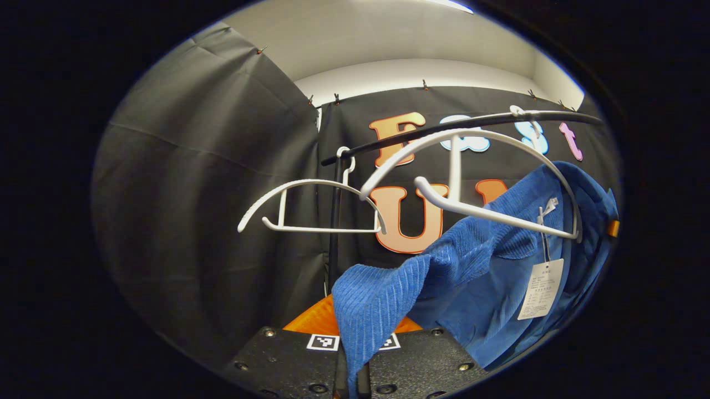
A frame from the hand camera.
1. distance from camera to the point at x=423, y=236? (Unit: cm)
64.2 centimetres
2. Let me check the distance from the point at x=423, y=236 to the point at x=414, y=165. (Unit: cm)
33.7 centimetres
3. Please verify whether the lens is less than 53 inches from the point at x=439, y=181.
yes
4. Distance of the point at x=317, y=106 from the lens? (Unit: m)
1.007 metres
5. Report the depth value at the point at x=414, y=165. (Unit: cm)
70.7 centimetres
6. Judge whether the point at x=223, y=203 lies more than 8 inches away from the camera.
yes
